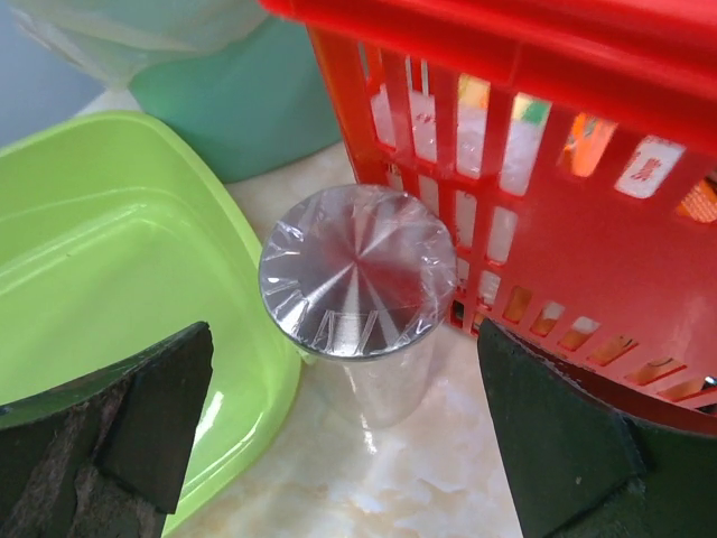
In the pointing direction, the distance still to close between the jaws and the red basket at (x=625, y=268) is 10 mm.
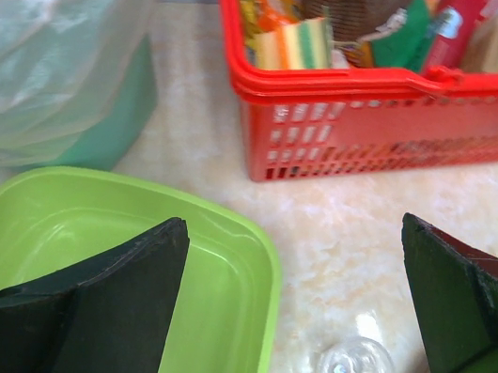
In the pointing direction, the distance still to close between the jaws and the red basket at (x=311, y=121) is 152 mm.
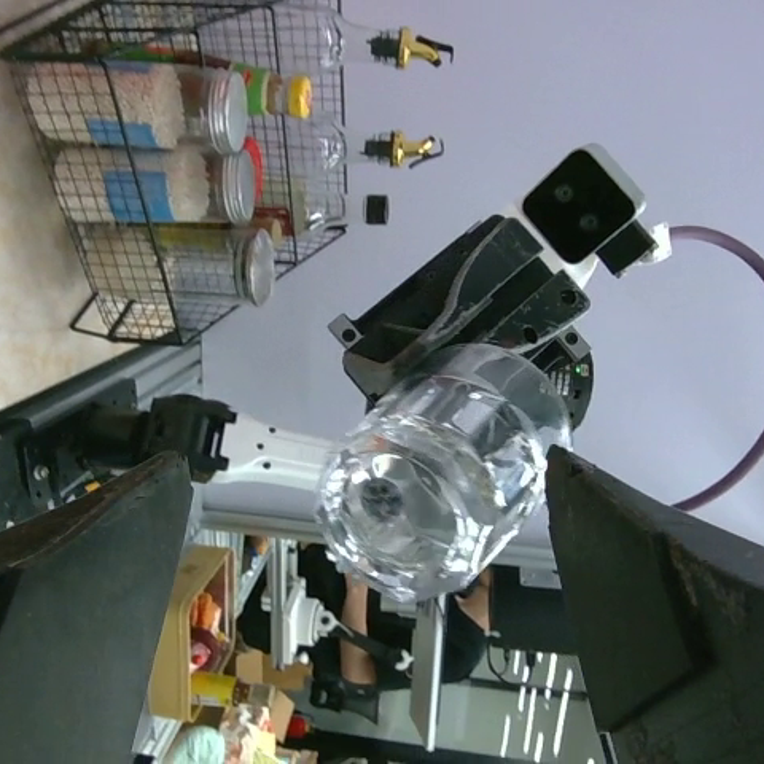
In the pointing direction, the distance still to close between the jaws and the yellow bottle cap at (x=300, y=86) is 429 mm.
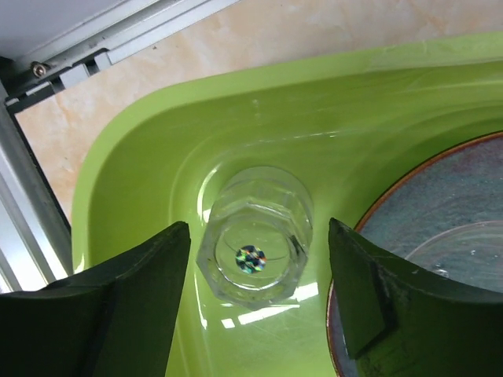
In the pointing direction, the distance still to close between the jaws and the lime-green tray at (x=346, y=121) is 59 mm.
